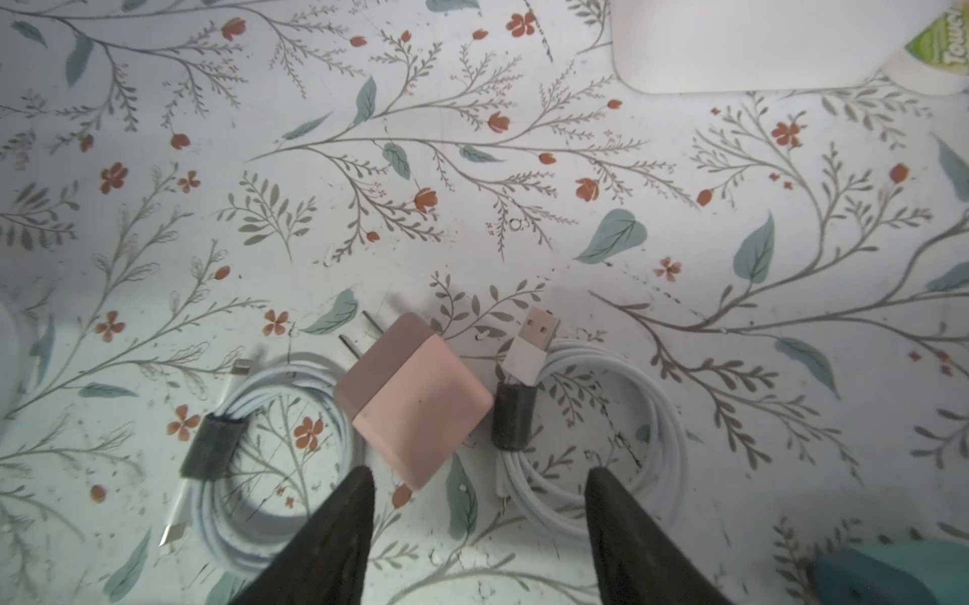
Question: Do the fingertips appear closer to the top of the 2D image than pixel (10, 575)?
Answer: yes

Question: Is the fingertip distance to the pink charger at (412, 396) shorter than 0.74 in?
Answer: no

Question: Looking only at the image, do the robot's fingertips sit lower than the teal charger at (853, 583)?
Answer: no

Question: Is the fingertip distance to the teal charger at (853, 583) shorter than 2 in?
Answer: no

